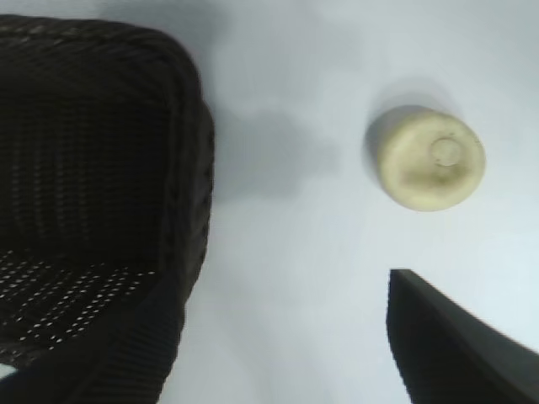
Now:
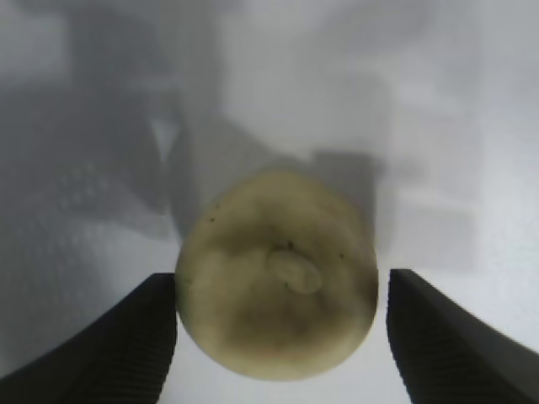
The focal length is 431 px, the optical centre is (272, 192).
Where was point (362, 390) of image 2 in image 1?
[442, 252]
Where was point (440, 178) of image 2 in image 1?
[507, 133]
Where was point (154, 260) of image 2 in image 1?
[339, 157]
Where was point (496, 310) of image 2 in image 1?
[527, 211]
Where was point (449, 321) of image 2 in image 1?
on the gripper
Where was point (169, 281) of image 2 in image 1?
on the gripper
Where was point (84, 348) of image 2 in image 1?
on the gripper
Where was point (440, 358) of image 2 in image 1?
on the gripper
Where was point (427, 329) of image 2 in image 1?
on the gripper
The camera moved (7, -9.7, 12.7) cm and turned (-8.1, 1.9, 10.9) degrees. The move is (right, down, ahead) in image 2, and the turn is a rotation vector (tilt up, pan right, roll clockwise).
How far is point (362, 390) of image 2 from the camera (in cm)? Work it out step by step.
In image 1: (442, 252)
Lens distortion: small
Corrected for the turn = (442, 252) rotated by (8.1, -1.9, -10.9) degrees = (427, 159)
Disparity in y = 159 - 390 = -231 px
Pixels from centre = 159 - 192 = -33 px
Depth = (focal length * move down - pixels from centre * move ahead) / disparity = (431 * (-9.7) - (-33) * 12.7) / (-231) = (-4180.7 - (-419.1)) / (-231) = -3761.6 / (-231) = 16.3 cm
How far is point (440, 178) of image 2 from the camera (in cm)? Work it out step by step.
In image 1: (507, 133)
Lens distortion: small
Corrected for the turn = (507, 133) rotated by (8.1, -1.9, -10.9) degrees = (476, 28)
Disparity in y = 28 - 178 = -150 px
Pixels from centre = 28 - 192 = -164 px
Depth = (focal length * move down - pixels from centre * move ahead) / disparity = (431 * (-9.7) - (-164) * 12.7) / (-150) = (-4180.7 - (-2082.8)) / (-150) = -2097.9 / (-150) = 14.0 cm
